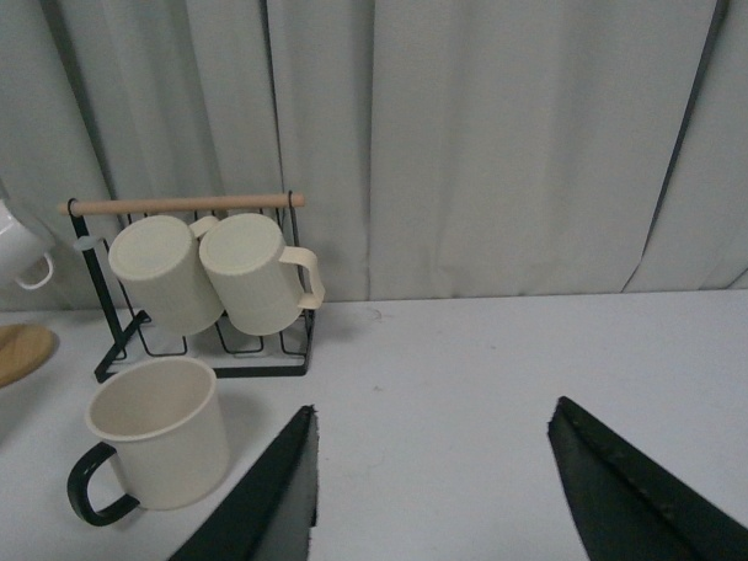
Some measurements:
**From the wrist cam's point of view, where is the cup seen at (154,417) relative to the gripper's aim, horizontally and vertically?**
Move 19.7 cm left and 22.8 cm down to align with the cup seen at (154,417).

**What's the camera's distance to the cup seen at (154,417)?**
Roughly 42.1 cm.

